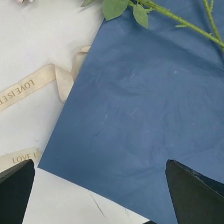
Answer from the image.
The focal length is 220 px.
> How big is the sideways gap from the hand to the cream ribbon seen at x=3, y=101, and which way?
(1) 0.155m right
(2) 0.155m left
(2) 0.155m left
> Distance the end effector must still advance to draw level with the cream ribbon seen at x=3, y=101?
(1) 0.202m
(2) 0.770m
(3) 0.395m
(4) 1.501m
(1) 0.202m
